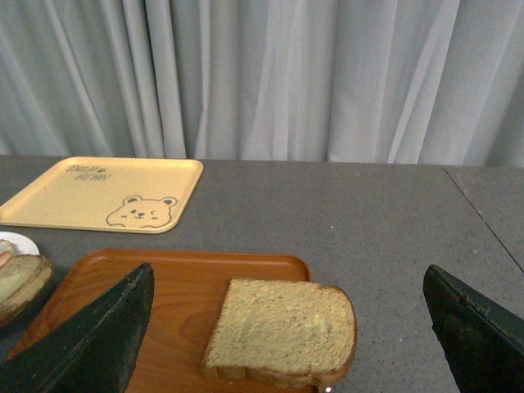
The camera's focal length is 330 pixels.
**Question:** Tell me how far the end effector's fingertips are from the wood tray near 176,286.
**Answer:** 34.1 centimeters

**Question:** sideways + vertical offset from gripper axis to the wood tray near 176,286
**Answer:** 11.7 centimeters left, 23.0 centimeters down

